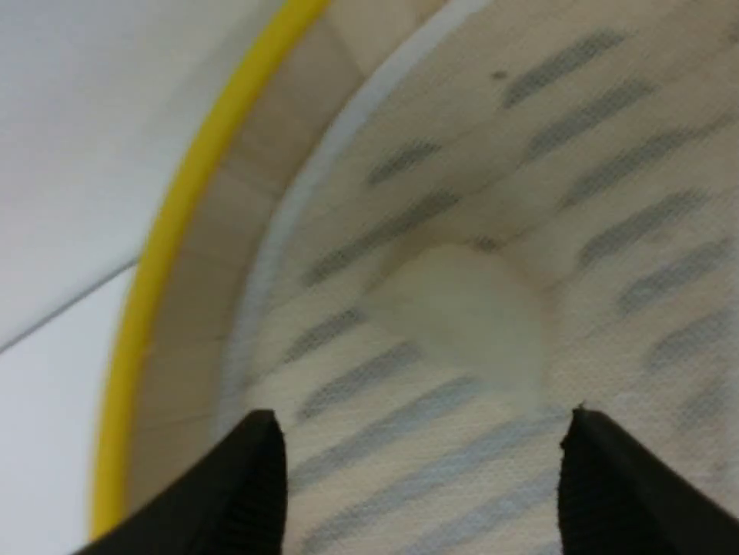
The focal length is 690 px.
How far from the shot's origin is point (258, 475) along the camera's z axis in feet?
0.328

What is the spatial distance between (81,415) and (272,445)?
11.4cm

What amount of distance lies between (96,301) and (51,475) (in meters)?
0.050

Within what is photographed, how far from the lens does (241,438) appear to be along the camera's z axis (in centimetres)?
10.3

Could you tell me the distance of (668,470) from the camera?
9.1 cm

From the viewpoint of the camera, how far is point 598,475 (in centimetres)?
9.6

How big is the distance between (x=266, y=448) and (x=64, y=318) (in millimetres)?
124

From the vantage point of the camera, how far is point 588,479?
100 millimetres

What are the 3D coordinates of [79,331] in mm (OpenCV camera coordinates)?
(-82, 16, 204)

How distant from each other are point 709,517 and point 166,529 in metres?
0.063

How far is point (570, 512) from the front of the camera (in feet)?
0.358

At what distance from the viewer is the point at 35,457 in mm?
202

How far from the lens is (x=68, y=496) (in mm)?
199

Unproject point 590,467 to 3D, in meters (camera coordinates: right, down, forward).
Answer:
(0.032, 0.028, 0.099)

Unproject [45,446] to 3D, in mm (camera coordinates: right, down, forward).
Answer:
(-91, 48, 202)

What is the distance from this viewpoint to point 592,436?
10.0 cm
